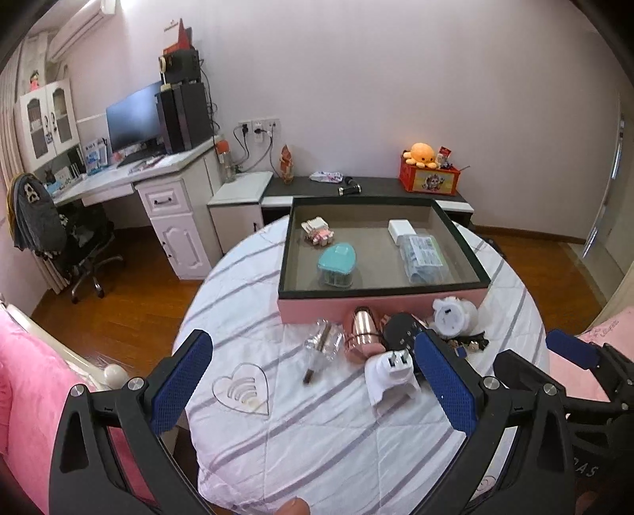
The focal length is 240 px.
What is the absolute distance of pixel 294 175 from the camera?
148.4cm

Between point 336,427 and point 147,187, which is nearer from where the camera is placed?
point 336,427

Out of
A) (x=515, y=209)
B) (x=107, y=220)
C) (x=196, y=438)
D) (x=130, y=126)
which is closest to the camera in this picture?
(x=196, y=438)

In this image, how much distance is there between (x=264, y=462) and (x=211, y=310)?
214 mm

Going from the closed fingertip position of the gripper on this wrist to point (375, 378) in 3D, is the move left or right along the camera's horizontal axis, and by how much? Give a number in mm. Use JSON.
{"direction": "right", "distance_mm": 63}

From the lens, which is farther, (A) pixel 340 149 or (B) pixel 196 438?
(A) pixel 340 149

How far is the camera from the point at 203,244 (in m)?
1.212

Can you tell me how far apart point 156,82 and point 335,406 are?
1845mm

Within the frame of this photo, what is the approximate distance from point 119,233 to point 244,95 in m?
1.785

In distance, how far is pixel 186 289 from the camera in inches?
52.55

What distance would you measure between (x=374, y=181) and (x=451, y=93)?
790mm

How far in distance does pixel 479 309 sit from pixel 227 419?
0.361 m

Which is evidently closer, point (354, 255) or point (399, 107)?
point (354, 255)

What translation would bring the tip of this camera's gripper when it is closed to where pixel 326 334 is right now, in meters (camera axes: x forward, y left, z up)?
(0.141, -0.018, -0.050)

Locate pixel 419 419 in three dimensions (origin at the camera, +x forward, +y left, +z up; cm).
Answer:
(19.7, -11.3, -16.5)

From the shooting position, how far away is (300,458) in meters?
0.176

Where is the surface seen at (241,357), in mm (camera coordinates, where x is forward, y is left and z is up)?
(265, 83, -115)

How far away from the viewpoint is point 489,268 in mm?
354

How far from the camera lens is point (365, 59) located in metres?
0.977

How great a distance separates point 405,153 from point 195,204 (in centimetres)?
117.1

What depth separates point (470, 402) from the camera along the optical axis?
56 millimetres

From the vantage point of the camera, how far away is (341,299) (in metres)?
0.279

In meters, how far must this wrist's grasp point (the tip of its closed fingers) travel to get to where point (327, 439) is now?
0.153

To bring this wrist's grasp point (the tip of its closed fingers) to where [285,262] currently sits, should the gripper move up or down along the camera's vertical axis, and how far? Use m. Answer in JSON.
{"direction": "up", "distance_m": 0.033}

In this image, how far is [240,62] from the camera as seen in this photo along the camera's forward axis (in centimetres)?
100.5

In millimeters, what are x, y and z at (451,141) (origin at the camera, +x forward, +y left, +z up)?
(1236, -891, 765)

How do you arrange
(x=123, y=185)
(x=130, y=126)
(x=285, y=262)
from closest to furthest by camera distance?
(x=285, y=262) < (x=123, y=185) < (x=130, y=126)
